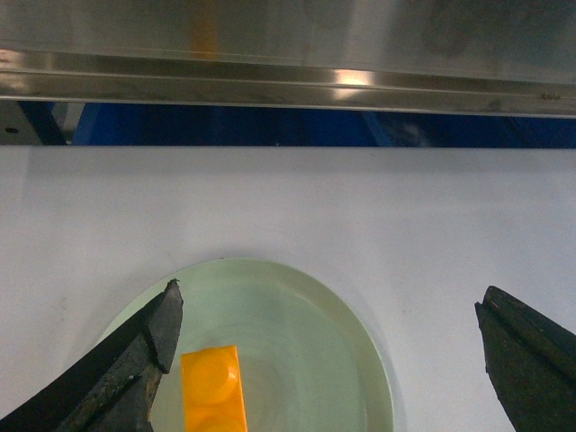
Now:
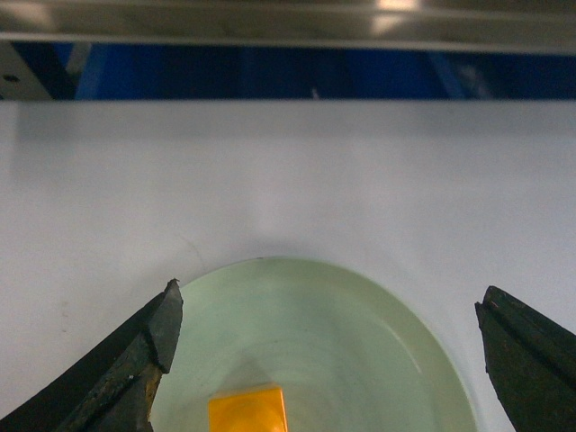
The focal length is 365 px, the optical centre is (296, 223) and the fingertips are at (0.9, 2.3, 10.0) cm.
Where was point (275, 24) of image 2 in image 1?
[237, 92]
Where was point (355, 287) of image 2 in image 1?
[297, 281]
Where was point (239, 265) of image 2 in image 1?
[206, 264]
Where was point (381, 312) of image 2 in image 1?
[317, 301]
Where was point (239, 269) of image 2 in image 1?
[205, 269]
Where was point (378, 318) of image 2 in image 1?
[316, 306]
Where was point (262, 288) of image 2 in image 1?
[223, 284]
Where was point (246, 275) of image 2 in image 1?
[210, 274]
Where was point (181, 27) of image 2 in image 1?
[167, 93]
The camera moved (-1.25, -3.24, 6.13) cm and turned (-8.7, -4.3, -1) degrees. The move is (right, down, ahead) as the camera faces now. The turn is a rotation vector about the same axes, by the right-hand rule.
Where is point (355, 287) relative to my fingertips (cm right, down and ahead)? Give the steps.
In image 1: (297, 281)
Lens distortion: small
Corrected for the turn = (297, 281) rotated by (8.7, 4.3, 1) degrees = (324, 225)
Parallax in y = 225 - 287 = -62 px
Pixels from centre = 225 - 223 = 2 px
Depth = (focal length * move down - pixels from centre * move ahead) / parallax = (365 * (-3.24) - 2 * 6.13) / (-62) = (-1182.6 - 12.26) / (-62) = -1194.86 / (-62) = 19.3 cm
Right of the camera = (x - centre x) * depth / focal length = (355 - 296) * 19.3 / 365 = 3.1 cm
Down from the camera = (y - centre y) * depth / focal length = (287 - 223) * 19.3 / 365 = 3.4 cm
Offset = (right, down, depth) - fingertips = (3.1, 3.4, 19.3) - (0.9, 2.3, 10.0) = (2.2, 1.1, 9.3) cm
Is that point where the fingertips would close? no
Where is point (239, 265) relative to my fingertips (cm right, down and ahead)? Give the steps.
In image 1: (206, 264)
Lens distortion: small
Corrected for the turn = (206, 264) rotated by (8.7, 4.3, 1) degrees = (235, 207)
Parallax in y = 207 - 265 = -58 px
Pixels from centre = 207 - 223 = -16 px
Depth = (focal length * move down - pixels from centre * move ahead) / parallax = (365 * (-3.24) - (-16) * 6.13) / (-58) = (-1182.6 - (-98.08)) / (-58) = -1084.52 / (-58) = 18.7 cm
Right of the camera = (x - centre x) * depth / focal length = (239 - 296) * 18.7 / 365 = -2.9 cm
Down from the camera = (y - centre y) * depth / focal length = (265 - 223) * 18.7 / 365 = 2.2 cm
Offset = (right, down, depth) - fingertips = (-2.9, 2.2, 18.7) - (0.9, 2.3, 10.0) = (-3.8, -0.1, 8.7) cm
Is that point where the fingertips would close? no
